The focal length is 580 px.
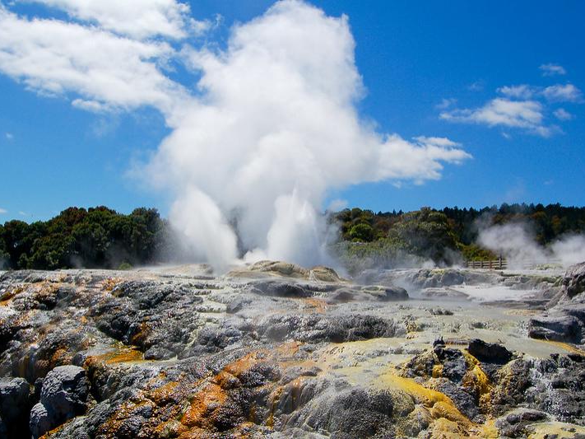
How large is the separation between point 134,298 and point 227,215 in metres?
17.9

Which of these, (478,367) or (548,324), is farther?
(548,324)

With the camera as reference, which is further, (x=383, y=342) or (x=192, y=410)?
(x=383, y=342)

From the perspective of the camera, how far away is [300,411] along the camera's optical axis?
764 cm

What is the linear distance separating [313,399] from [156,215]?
105 feet

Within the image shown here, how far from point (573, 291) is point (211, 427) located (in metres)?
9.24

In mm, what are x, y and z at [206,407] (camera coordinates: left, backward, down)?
(1210, -8120, 2654)

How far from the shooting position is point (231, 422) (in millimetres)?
7874

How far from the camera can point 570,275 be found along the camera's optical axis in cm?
1356

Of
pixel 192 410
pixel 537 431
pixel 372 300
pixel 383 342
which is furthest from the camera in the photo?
pixel 372 300

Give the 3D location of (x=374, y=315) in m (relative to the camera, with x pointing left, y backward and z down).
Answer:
(-1.63, -11.39, 1.91)

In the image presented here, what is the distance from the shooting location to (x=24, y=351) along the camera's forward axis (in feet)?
41.0

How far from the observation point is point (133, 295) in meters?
14.0

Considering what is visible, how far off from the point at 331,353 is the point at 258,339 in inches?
72.5

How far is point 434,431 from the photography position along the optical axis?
22.3 ft

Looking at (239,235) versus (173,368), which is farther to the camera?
(239,235)

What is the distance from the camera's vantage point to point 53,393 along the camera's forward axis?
9.71 m

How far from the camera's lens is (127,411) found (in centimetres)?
840

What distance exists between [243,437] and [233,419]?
0.41 m

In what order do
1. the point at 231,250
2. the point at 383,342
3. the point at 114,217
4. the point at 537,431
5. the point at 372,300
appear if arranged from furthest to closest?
the point at 114,217
the point at 231,250
the point at 372,300
the point at 383,342
the point at 537,431

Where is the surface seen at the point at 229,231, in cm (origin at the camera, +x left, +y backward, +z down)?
(329, -3019, 65)

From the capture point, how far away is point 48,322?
1348 cm

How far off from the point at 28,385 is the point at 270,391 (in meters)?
5.65
